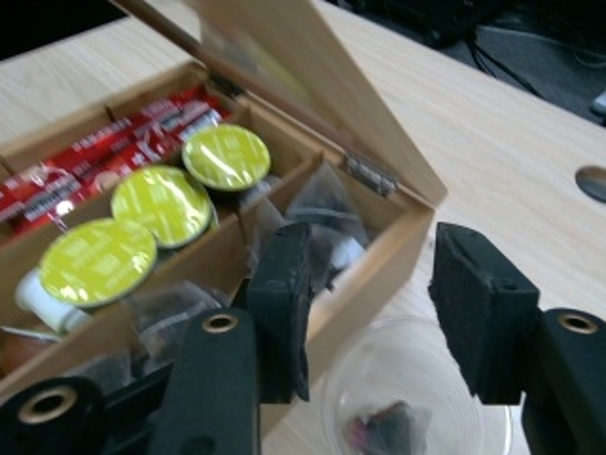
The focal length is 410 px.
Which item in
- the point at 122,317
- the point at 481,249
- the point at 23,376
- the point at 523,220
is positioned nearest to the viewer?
the point at 481,249

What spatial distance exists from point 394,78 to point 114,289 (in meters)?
0.368

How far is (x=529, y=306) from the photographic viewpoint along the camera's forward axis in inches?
2.62

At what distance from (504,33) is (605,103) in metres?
0.590

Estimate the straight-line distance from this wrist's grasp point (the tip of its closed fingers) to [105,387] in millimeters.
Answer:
153

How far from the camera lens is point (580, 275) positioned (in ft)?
0.947

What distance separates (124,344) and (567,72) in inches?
76.39

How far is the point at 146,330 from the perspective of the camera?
208 millimetres

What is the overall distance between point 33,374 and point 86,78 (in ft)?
1.161

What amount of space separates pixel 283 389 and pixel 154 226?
0.181 m

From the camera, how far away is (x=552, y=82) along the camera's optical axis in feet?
5.089

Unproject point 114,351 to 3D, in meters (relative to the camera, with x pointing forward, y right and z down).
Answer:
(0.211, -0.093, 0.061)

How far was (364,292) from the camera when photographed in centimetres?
21.8

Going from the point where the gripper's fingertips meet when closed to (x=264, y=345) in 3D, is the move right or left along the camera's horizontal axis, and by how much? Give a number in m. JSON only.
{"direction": "left", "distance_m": 0.025}

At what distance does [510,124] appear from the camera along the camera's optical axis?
0.399 m

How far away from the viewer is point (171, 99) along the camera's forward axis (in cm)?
29.3

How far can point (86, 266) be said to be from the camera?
0.205 m

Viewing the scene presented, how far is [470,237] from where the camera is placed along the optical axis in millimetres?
87

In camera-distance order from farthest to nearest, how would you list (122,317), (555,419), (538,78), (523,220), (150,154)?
(538,78) > (523,220) > (150,154) > (122,317) > (555,419)

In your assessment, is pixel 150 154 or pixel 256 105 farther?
pixel 256 105

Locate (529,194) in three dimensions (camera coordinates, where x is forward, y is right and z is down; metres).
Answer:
(0.340, 0.195, -0.029)

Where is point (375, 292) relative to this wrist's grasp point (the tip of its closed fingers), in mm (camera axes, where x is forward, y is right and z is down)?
(126, 25, 32)

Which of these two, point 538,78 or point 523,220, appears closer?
point 523,220

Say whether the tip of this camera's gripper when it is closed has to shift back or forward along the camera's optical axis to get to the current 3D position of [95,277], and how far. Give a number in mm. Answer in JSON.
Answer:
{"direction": "forward", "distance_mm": 89}

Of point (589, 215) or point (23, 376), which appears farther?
point (589, 215)

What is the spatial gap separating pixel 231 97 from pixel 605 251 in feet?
1.013

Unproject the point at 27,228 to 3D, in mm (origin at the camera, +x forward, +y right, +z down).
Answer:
(243, -154, 1)
